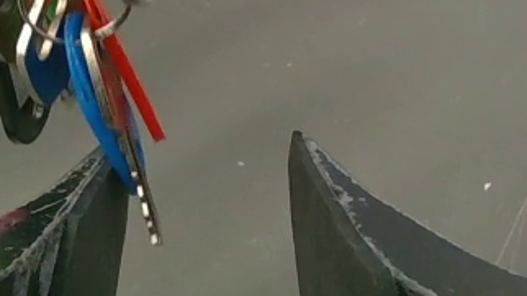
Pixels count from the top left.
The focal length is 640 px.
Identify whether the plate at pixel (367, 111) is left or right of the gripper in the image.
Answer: no plate in this image
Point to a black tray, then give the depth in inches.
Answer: not visible
